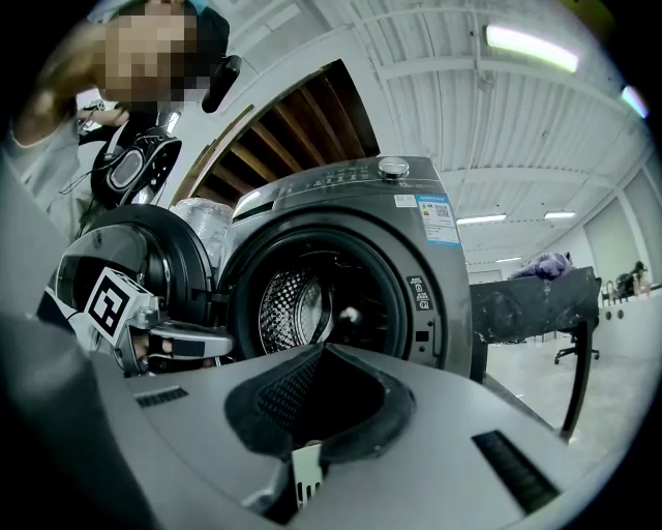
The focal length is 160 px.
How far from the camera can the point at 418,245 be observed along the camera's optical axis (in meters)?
0.227

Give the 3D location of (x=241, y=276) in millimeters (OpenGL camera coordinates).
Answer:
(-211, -25, -353)

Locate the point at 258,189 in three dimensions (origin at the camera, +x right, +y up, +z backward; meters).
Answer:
(-0.219, 0.241, -0.436)

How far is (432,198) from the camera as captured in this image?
249mm

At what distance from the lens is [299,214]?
33.2 centimetres

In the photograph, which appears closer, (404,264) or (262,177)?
(404,264)

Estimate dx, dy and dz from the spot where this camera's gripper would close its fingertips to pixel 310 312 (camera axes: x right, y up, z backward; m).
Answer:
(-0.075, -0.164, -0.622)

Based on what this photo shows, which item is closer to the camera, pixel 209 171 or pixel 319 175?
pixel 319 175

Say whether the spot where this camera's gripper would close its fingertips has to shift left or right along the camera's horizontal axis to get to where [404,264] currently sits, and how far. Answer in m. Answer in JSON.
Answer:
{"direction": "right", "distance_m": 0.131}

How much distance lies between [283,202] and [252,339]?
350 mm

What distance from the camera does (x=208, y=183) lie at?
1.253m

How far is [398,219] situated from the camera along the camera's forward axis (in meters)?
0.248

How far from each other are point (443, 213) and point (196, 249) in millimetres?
538

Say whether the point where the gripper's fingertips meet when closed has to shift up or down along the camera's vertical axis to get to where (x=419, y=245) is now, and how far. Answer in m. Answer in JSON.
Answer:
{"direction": "up", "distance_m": 0.087}

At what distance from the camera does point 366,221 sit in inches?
10.82

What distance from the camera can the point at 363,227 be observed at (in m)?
0.275

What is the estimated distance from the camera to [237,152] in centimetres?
112.6

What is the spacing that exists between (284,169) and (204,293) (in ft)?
5.466

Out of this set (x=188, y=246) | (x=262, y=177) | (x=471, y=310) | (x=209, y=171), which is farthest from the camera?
(x=262, y=177)

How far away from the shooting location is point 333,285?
28.95 inches

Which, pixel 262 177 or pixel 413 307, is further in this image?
pixel 262 177

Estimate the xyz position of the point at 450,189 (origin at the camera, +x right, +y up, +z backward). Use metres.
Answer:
(2.203, 1.383, -2.205)

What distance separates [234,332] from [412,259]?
0.404 meters

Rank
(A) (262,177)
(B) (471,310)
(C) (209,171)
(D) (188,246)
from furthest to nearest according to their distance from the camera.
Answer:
(A) (262,177), (C) (209,171), (D) (188,246), (B) (471,310)

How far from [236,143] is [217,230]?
3.205ft

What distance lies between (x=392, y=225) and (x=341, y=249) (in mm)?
103

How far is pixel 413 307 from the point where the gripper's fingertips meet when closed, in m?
0.175
